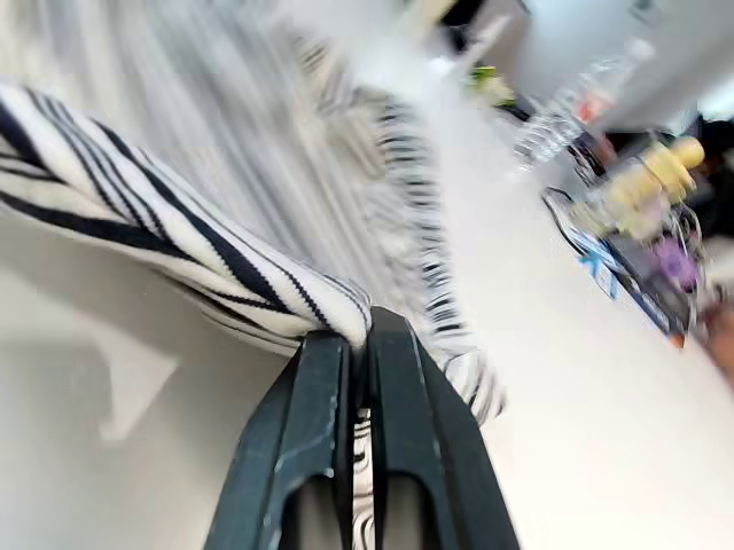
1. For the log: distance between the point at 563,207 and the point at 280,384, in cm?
65.7
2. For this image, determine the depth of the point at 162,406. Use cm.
10.6
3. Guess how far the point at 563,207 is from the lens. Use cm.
59.4
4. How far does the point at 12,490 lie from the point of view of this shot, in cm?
7.9
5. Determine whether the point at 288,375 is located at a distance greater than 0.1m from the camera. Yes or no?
no
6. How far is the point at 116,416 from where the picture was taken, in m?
0.099
